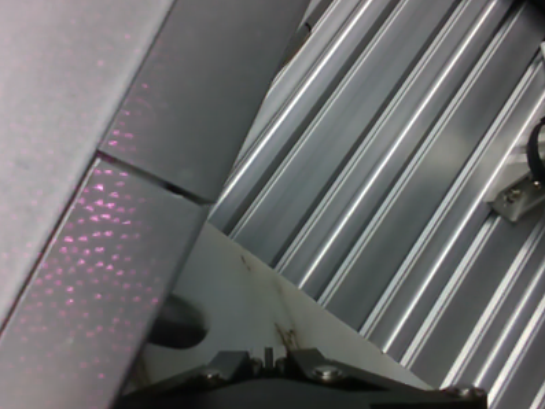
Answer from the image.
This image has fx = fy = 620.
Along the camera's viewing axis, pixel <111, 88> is 11.5 centimeters out.
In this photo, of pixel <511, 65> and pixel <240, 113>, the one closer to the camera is pixel <240, 113>.
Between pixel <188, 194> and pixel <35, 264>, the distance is 3.0 centimeters.
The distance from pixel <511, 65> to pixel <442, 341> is 22.0 centimeters.
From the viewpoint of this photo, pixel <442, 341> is 45.7 centimeters away.
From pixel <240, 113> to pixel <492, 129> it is 39.6 centimeters.
